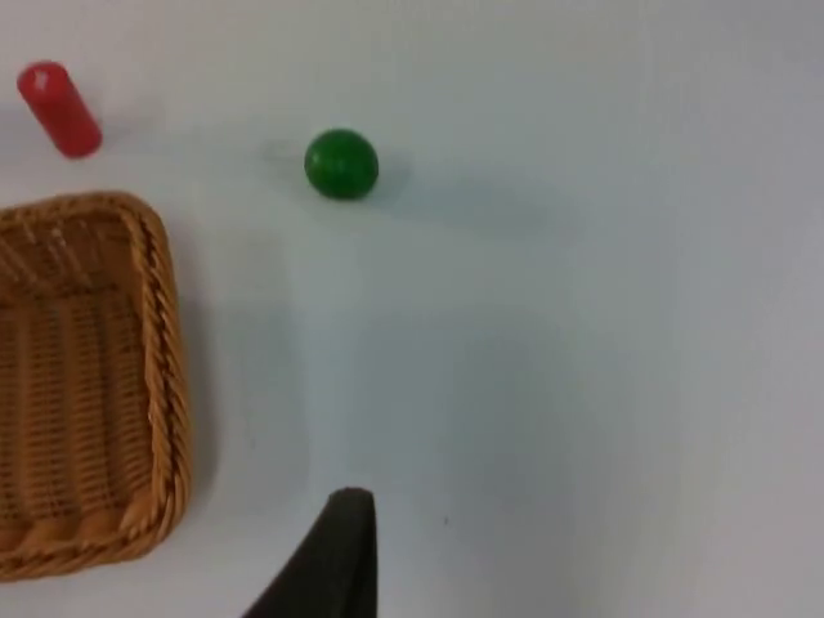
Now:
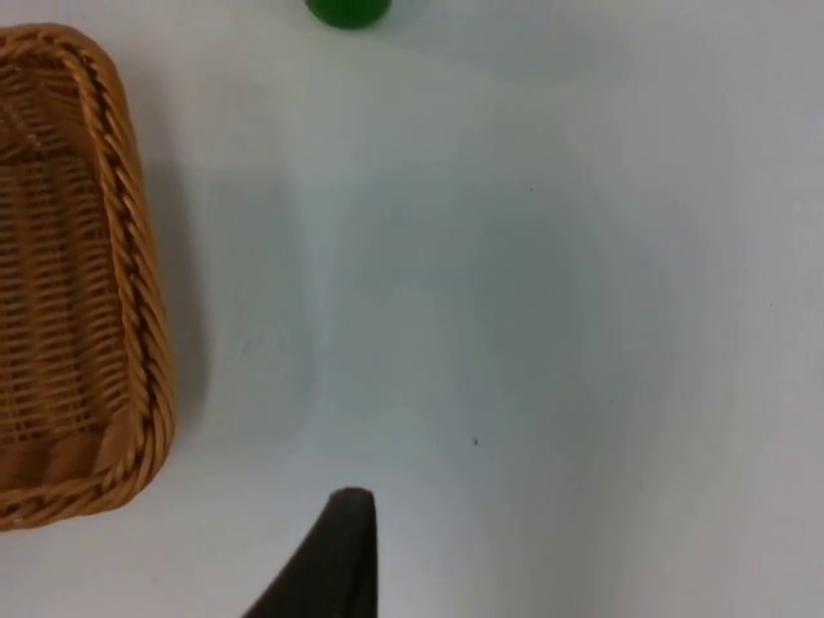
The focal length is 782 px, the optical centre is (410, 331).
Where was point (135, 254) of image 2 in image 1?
[167, 354]
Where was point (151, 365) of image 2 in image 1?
[175, 439]
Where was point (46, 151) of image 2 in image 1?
[95, 287]
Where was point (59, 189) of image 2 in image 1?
[103, 315]
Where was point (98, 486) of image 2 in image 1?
[124, 538]
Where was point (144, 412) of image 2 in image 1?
[167, 477]
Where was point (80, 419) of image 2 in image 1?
[106, 497]
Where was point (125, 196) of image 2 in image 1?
[162, 311]
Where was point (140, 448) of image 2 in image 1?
[163, 506]
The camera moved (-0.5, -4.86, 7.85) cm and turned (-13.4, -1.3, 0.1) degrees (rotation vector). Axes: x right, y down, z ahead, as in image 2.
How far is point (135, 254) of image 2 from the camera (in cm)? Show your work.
Match in image 1: (167, 354)
Lens distortion: small
Without the rotation = (167, 354) rotated by (13.4, 1.3, -0.1) degrees = (181, 170)
Shift in y = 170 - 254 = -84 px
Pixels from centre = 170 - 331 = -161 px
Depth = (focal length × move down - pixels from centre × move ahead) / shift = (782 × (-4.86) - (-161) × 7.85) / (-84) = (-3800.52 - (-1263.85)) / (-84) = -2536.67 / (-84) = 30.2 cm
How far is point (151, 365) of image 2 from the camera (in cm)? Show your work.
Match in image 1: (175, 439)
Lens distortion: small
Without the rotation = (175, 439) rotated by (13.4, 1.3, -0.1) degrees = (195, 255)
Shift in y = 255 - 365 = -110 px
Pixels from centre = 255 - 331 = -76 px
Depth = (focal length × move down - pixels from centre × move ahead) / shift = (782 × (-4.86) - (-76) × 7.85) / (-110) = (-3800.52 - (-596.6)) / (-110) = -3203.92 / (-110) = 29.1 cm
